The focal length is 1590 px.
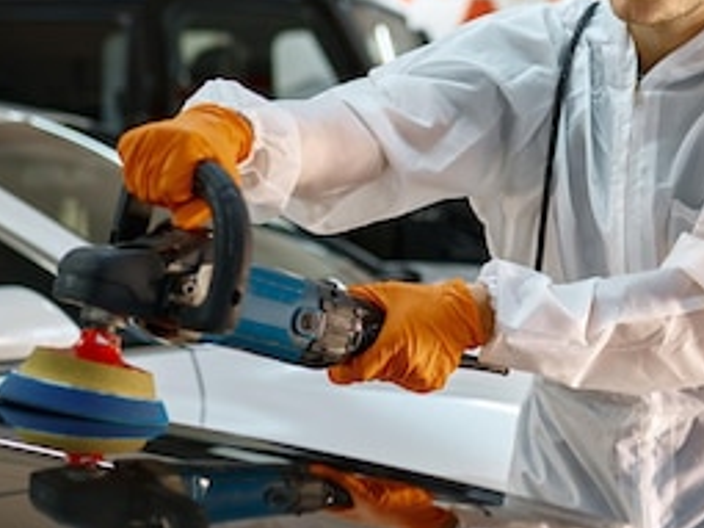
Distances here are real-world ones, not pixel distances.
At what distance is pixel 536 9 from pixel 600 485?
67 centimetres

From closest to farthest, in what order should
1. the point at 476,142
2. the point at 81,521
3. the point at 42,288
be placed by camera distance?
the point at 81,521, the point at 476,142, the point at 42,288

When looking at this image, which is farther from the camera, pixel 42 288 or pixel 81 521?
pixel 42 288

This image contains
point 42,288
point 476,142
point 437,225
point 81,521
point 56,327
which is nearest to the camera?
point 81,521

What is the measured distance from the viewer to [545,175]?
2.13 metres

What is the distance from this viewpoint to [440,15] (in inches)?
681

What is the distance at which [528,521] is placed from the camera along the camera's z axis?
1.62 m

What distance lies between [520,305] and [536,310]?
0.06ft

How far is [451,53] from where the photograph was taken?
2.12 meters

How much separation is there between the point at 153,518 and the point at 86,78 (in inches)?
196

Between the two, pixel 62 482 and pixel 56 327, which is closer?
pixel 62 482

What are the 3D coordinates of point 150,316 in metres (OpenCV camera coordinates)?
(-0.19, 0.05, 1.51)

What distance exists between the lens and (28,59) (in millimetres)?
6266

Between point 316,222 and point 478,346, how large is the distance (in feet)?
1.29

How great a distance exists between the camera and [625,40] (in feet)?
6.79

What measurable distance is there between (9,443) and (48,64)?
484 centimetres

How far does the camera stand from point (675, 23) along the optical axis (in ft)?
6.62

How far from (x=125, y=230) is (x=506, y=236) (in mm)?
716

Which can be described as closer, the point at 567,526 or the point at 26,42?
the point at 567,526

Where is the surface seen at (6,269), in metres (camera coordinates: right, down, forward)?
(-0.63, 0.01, 3.03)

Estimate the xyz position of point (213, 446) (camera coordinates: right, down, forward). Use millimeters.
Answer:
(-144, 192, 1697)

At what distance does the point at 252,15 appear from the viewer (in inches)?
232

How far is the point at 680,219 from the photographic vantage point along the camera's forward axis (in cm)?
199
